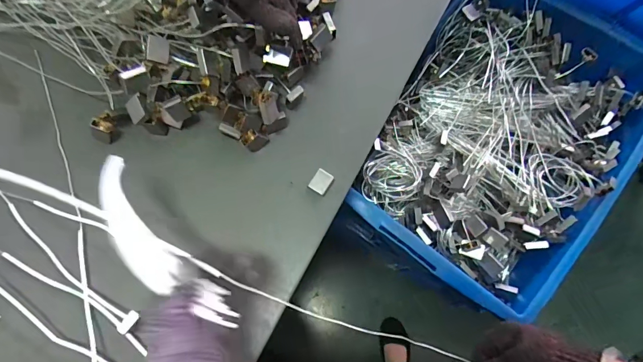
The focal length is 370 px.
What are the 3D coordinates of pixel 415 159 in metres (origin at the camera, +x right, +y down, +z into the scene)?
(0.166, -0.038, 0.660)

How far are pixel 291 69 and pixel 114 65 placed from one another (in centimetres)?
23.4

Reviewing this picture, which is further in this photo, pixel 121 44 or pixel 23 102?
pixel 23 102

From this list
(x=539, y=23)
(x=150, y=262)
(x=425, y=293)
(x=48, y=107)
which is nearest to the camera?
(x=150, y=262)

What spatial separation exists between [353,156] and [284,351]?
0.81 m

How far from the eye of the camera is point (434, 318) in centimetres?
108.2

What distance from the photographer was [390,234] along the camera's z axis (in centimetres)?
60.2

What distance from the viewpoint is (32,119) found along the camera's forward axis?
1.825 feet

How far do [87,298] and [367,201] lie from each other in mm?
418

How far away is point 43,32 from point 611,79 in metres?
0.94

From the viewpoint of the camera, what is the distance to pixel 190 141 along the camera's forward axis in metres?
0.55

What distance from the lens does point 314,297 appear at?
1189 mm

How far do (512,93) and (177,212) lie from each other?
1.972 ft

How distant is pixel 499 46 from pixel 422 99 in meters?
0.16

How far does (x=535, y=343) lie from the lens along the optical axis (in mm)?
409

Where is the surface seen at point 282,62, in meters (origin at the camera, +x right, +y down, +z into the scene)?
(-0.054, -0.163, 0.514)

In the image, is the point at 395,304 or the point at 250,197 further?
the point at 395,304

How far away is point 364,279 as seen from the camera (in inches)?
45.95

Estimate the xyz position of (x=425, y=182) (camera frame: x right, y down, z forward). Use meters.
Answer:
(0.176, 0.002, 0.630)

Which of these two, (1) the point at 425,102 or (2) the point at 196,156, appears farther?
(1) the point at 425,102

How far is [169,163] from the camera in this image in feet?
1.75

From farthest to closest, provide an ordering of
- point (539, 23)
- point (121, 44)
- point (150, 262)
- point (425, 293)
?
point (425, 293), point (539, 23), point (121, 44), point (150, 262)

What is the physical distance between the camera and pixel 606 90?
0.65m
